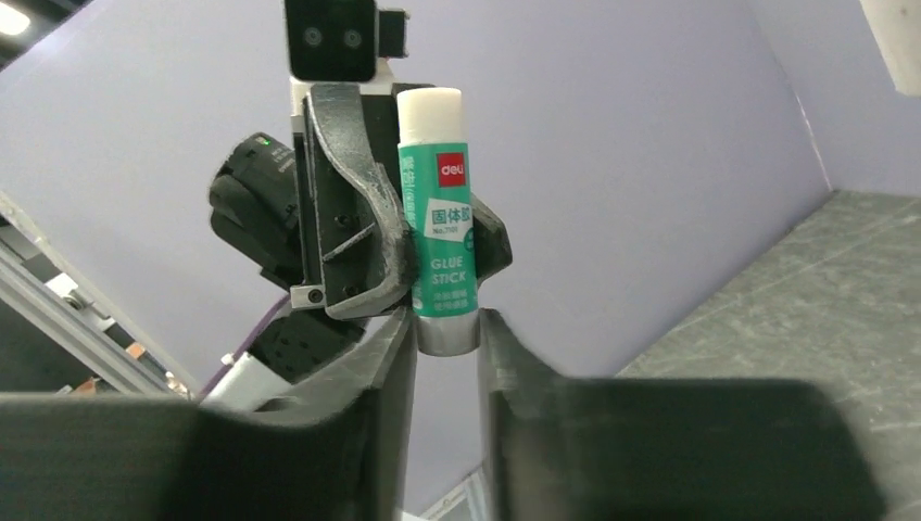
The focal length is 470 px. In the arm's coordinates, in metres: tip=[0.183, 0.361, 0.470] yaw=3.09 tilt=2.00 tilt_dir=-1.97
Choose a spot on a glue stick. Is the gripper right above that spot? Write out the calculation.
Glue stick: pixel (430, 107)
Going straight down, the gripper lands at: (450, 317)
Gap right in the image ≈ 0.034 m (as if seen from straight overhead; perspective puts the point's pixel left of the landing spot)
Gap up in the image ≈ -0.002 m
Image right, in the arm's axes = (cos(yaw), sin(yaw)) = (cos(3.09), sin(3.09)) = (-0.999, 0.052)
Image up, in the arm's axes = (-sin(yaw), cos(yaw)) = (-0.052, -0.999)
Move = gap right × image right + gap up × image up = 0.034 × (-0.999, 0.052) + (-0.002) × (-0.052, -0.999) = (-0.034, 0.004) m
Goal = tip + move = (0.183, 0.361) + (-0.034, 0.004) = (0.149, 0.365) m
Distance to move = √((-0.034)² + 0.004²) = 0.034 m
Lined up (within 0.02 m)? 0.034 ≥ 0.02, so no
